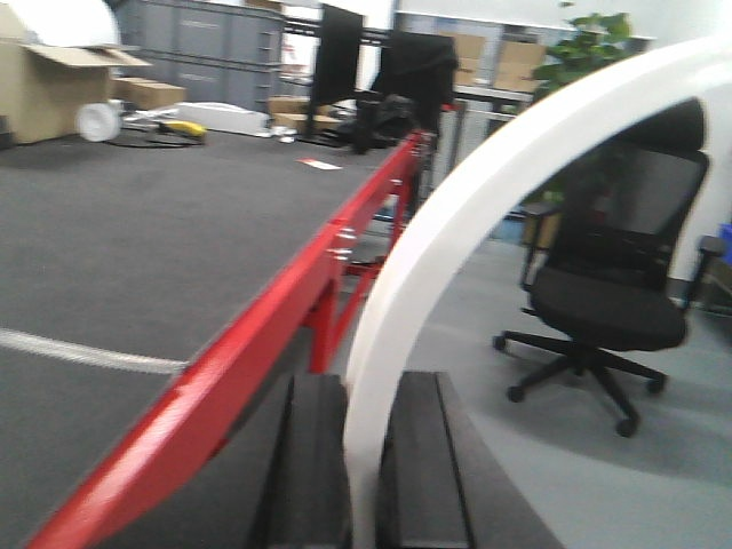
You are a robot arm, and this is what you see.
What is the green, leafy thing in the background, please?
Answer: A plant
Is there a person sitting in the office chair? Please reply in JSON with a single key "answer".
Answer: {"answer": "no"}
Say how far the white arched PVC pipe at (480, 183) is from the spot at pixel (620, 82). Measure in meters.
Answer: 0.03 m.
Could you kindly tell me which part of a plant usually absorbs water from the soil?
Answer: The roots
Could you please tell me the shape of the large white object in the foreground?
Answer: It is a long, smooth curve, like an arch.
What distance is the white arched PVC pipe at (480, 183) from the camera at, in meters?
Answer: 0.09 m.
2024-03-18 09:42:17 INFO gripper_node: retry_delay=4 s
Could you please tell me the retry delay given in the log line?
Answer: 4 s
